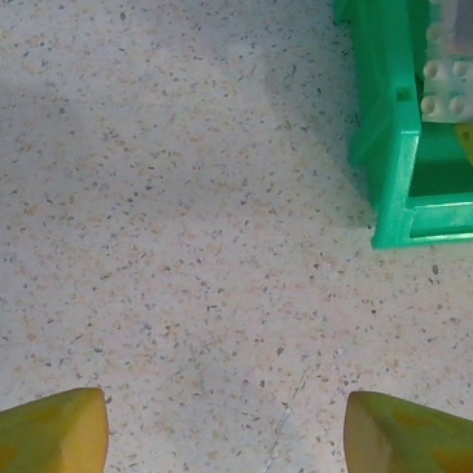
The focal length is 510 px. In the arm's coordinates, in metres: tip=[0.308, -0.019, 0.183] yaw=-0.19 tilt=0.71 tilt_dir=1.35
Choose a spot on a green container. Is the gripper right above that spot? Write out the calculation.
Green container: pixel (429, 197)
Spot straight below the gripper: (217, 378)
Offset right in the picture ≈ 0.097 m
Offset up in the picture ≈ 0.084 m
Picture right, in the arm's axes = (cos(yaw), sin(yaw)) = (cos(-0.19), sin(-0.19)) = (0.982, -0.189)
Picture up, in the arm's axes = (-sin(yaw), cos(yaw)) = (0.189, 0.982)
Move = offset right × picture right + offset up × picture up = 0.097 × (0.982, -0.189) + 0.084 × (0.189, 0.982) = (0.111, 0.064) m
Goal = tip + move = (0.308, -0.019) + (0.111, 0.064) = (0.419, 0.045) m
Length of the move = √(0.111² + 0.064²) = 0.128 m
Lined up (within 0.02 m)? 0.128 ≥ 0.02, so no
